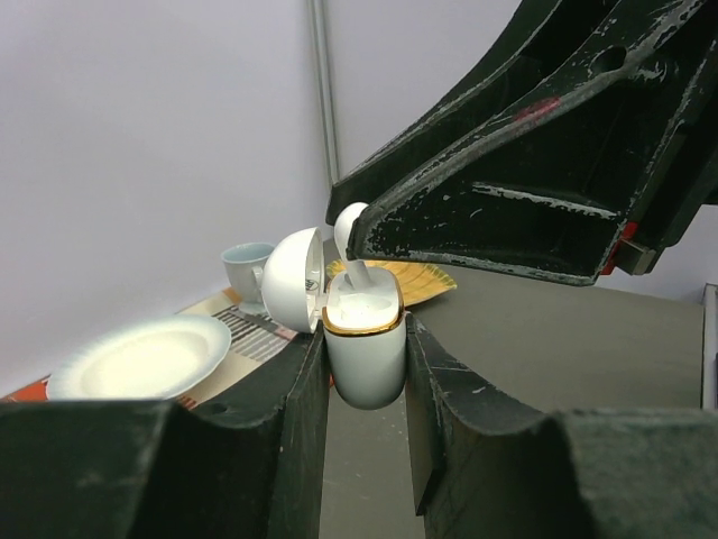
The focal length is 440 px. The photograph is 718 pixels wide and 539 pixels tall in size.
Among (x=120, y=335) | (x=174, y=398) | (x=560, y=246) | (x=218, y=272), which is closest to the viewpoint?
(x=560, y=246)

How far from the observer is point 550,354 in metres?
0.545

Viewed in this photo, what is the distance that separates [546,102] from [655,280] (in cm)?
74.5

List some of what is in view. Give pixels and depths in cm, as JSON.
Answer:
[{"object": "white charging case", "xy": [365, 343], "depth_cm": 11.2}]

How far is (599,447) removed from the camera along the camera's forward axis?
3.1 cm

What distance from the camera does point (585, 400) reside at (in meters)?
0.466

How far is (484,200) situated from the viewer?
0.418 feet

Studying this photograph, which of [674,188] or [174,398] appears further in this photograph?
[174,398]

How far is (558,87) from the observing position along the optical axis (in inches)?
4.49

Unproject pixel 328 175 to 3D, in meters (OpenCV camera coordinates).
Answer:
(-0.085, -0.218, 1.014)

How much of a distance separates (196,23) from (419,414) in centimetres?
78.9

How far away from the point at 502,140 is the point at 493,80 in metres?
0.029

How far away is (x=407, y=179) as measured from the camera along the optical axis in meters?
0.120

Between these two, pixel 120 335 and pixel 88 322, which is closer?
pixel 120 335

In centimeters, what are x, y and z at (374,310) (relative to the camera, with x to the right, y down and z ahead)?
(0.3, 1.1, 11.9)

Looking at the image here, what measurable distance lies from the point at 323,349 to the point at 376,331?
0.67 inches

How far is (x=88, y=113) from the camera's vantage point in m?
0.596

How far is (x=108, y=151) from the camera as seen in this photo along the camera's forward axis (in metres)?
0.626
